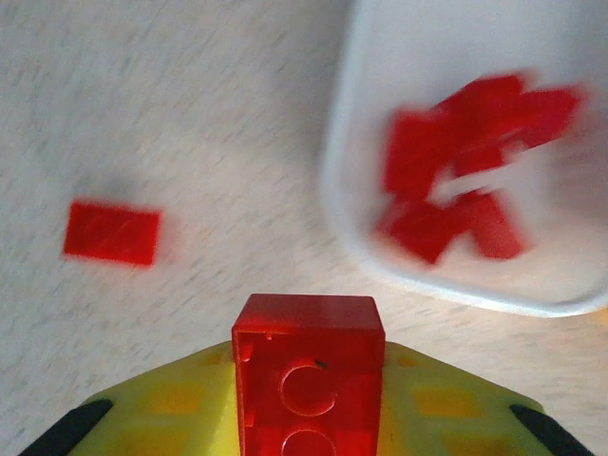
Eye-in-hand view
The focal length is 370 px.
**Estimate how far from the lens the spot at (250, 200) is. [centimeters] Answer in JSON.**
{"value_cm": 22}

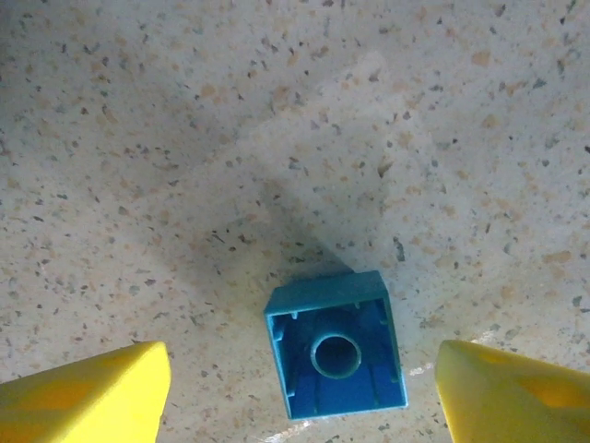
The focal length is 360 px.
**Estimate how far from the lens the spot at (28, 378) is. [centimeters] Answer in JSON.**
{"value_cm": 7}

